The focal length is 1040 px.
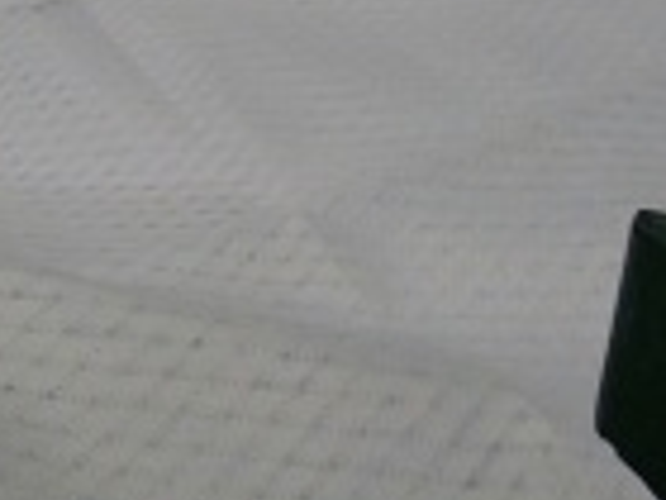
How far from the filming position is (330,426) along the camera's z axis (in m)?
0.177

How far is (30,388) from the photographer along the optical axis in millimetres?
168

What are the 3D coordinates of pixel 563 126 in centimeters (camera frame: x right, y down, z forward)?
(5.4, -3.0, 26.6)

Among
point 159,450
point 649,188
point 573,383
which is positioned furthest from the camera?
point 649,188

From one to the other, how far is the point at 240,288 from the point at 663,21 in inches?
5.76

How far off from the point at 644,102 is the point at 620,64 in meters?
0.017

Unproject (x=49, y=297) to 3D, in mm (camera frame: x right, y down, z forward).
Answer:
(-50, 8, 177)

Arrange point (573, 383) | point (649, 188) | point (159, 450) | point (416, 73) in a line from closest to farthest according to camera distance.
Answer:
point (159, 450) < point (573, 383) < point (649, 188) < point (416, 73)

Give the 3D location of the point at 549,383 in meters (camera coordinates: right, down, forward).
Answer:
(0.040, 0.025, 0.210)

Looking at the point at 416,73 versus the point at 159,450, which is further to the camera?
the point at 416,73

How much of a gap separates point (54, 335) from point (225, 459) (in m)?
0.036

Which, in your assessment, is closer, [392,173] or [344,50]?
[392,173]

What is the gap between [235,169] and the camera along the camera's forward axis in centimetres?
25.4

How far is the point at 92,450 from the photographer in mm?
164

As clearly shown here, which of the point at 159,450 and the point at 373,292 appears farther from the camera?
the point at 373,292

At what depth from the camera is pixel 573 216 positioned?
9.57 inches

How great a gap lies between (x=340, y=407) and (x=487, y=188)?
8.7 centimetres

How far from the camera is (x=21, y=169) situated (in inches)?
10.06

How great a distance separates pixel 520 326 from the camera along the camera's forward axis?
8.65 inches

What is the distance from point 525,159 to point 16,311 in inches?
5.18

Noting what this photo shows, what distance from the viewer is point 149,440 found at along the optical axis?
6.59 inches

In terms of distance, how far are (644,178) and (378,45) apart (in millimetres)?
79

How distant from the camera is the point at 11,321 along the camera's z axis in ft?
0.572
